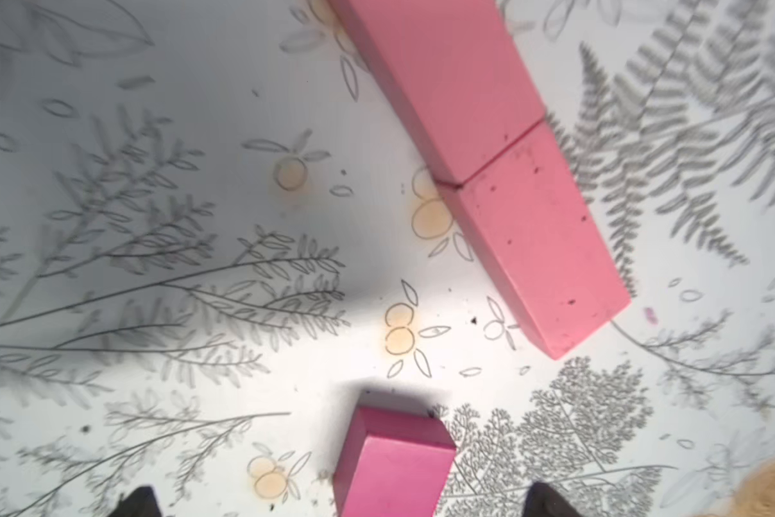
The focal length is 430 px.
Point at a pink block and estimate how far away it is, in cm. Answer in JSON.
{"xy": [395, 460], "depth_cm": 13.0}
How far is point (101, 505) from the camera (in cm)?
13.3
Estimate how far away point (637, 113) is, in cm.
12.9
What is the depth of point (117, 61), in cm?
10.3
